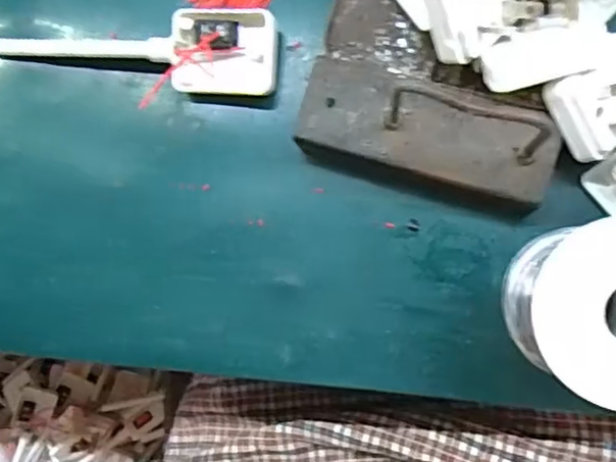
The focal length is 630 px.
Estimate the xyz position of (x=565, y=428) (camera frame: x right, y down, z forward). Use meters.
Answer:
(0.136, 0.105, 0.329)

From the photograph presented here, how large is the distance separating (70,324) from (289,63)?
0.168m

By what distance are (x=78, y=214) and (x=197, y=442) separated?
0.196 m

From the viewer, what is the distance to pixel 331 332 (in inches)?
11.41

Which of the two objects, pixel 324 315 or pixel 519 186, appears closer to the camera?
pixel 519 186

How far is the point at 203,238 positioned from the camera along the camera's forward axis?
0.306 m

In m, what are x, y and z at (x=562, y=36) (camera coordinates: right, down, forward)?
(0.100, -0.076, 0.248)

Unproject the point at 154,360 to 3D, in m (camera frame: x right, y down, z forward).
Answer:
(-0.075, 0.063, 0.306)

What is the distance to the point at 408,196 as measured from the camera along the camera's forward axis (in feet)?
0.949

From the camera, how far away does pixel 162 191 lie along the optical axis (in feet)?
1.018

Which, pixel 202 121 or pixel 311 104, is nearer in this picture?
pixel 311 104

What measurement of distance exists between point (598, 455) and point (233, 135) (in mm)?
241

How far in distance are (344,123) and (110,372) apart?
54.9 cm

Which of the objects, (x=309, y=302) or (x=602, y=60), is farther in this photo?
(x=309, y=302)

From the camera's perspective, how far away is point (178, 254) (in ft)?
1.007

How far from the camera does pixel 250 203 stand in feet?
0.987

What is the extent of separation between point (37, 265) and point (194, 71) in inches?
4.96

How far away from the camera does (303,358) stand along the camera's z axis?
0.293 m

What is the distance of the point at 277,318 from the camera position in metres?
0.295

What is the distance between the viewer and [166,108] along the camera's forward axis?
309 mm

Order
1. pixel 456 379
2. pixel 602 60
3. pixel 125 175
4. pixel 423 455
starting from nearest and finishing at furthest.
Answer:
pixel 602 60, pixel 456 379, pixel 125 175, pixel 423 455

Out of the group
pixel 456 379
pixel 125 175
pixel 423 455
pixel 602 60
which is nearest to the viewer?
pixel 602 60

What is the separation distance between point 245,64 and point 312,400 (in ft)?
0.711
